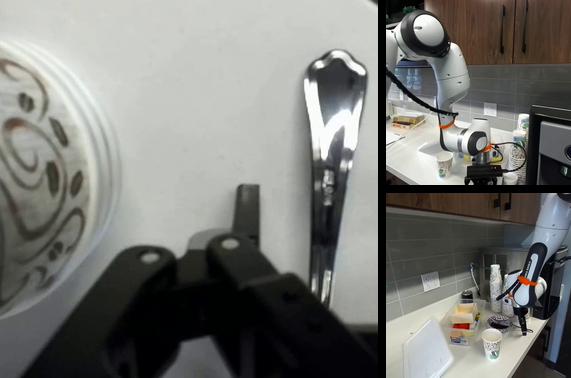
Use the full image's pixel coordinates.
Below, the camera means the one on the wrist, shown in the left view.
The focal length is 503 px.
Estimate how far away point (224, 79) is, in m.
0.17
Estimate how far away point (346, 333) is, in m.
0.09
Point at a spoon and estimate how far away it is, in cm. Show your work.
Pixel: (331, 169)
Edges: (309, 275), (339, 51)
Size in pixels = √((339 - 309)² + (275 - 51)²) = 226 px
Real size ≈ 7.6 cm
Depth = focal length × real size / size in pixels = 503 × 7.6 / 226 = 16.9 cm
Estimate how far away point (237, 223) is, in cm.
13.6
